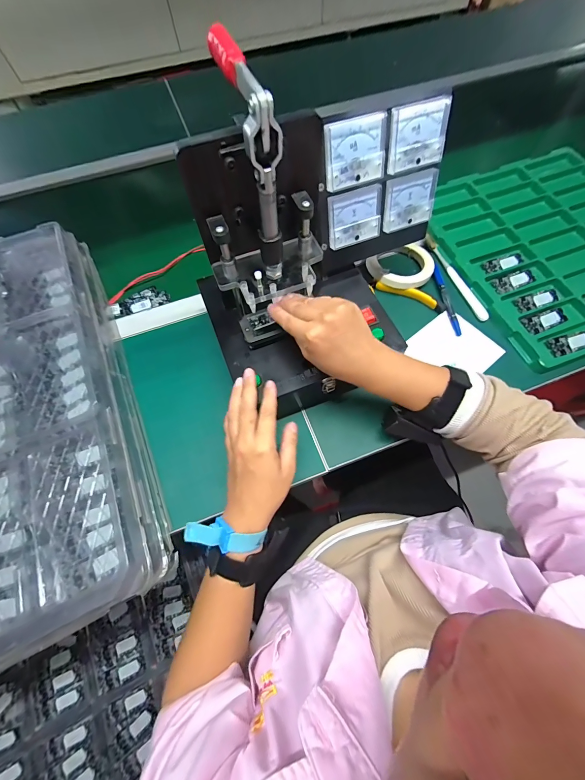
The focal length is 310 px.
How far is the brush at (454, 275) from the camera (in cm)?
50.3
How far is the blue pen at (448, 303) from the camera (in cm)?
48.0
